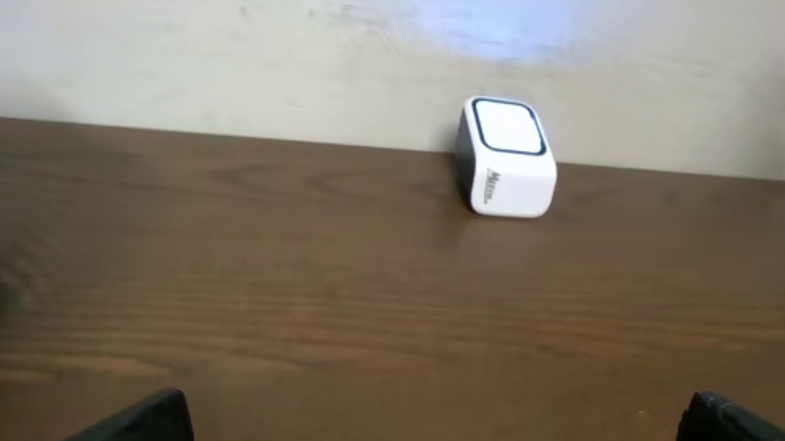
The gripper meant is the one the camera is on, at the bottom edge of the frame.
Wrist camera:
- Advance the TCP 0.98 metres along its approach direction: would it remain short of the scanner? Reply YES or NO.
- NO
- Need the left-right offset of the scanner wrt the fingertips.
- right 0.073 metres
